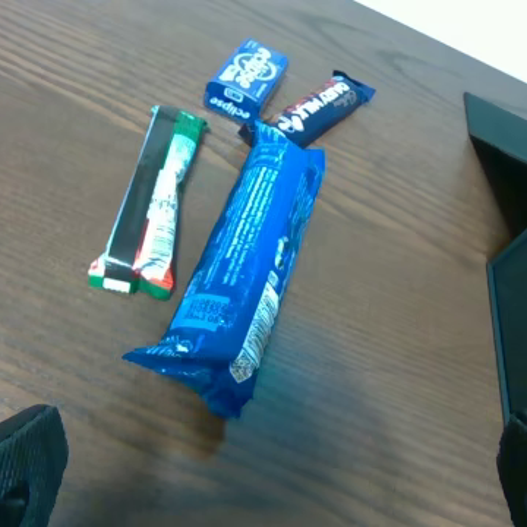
**Question:** Reading the image from its top edge downward, does the small blue packet at pixel (243,82) come after the long blue packet at pixel (208,350)?
**Answer:** No.

**Question:** Cutting away the image from the top down, is the long blue packet at pixel (208,350) gone before the small blue packet at pixel (243,82)?
**Answer:** No.

